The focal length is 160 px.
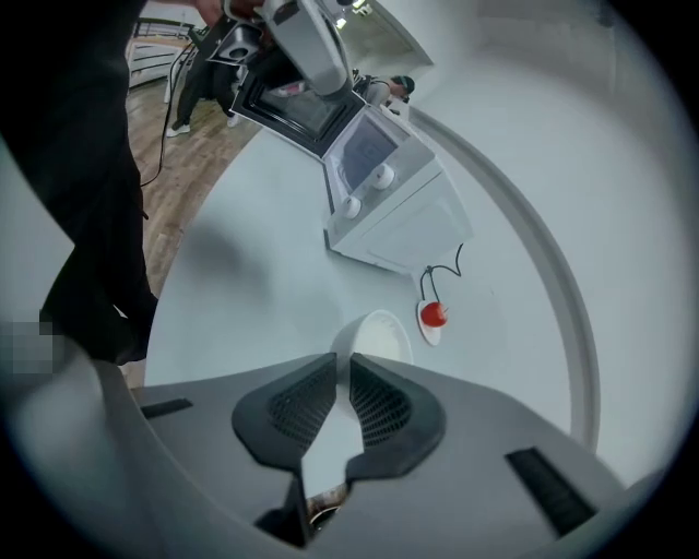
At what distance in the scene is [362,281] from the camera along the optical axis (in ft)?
1.240

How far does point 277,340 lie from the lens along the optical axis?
201 mm

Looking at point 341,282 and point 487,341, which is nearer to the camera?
point 341,282

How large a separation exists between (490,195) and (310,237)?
4.744 feet

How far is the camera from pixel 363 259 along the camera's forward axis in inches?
14.89

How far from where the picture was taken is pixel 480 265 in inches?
39.30

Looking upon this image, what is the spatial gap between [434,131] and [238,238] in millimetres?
2256

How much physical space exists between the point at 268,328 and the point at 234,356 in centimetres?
5.5

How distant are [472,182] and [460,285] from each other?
0.872 m

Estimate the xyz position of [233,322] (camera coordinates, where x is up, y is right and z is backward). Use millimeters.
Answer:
(-56, -136, -172)

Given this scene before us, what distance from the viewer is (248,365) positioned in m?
0.162

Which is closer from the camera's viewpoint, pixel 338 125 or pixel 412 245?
pixel 412 245

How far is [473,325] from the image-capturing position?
970 mm

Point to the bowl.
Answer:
(377, 337)

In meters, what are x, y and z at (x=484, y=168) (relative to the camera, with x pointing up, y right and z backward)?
(0.890, 1.141, -0.983)

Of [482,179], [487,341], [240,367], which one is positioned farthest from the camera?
[482,179]

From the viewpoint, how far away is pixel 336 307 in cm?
29.4

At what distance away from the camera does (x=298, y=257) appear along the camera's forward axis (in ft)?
0.940
